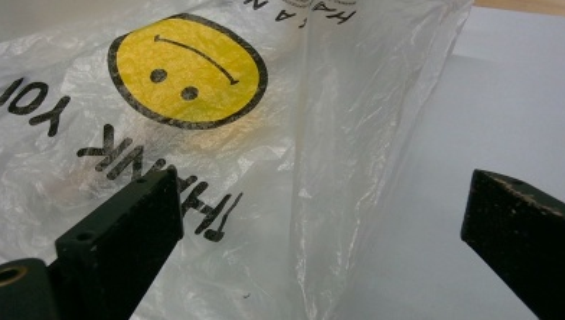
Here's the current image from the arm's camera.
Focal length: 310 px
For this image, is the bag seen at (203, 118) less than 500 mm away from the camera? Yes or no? Yes.
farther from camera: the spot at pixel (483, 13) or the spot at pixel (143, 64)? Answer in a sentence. Of the spot at pixel (483, 13) and the spot at pixel (143, 64), the more distant from the viewpoint is the spot at pixel (483, 13).
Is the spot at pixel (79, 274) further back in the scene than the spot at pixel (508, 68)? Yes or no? No.
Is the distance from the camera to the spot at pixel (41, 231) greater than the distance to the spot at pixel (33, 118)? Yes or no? No.
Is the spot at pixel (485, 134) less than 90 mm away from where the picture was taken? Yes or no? No.
